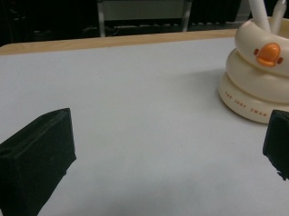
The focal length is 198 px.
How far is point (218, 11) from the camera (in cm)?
235.0
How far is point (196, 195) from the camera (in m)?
0.166
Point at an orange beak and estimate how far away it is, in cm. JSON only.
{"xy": [269, 55], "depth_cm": 18.3}
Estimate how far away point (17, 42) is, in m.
1.240
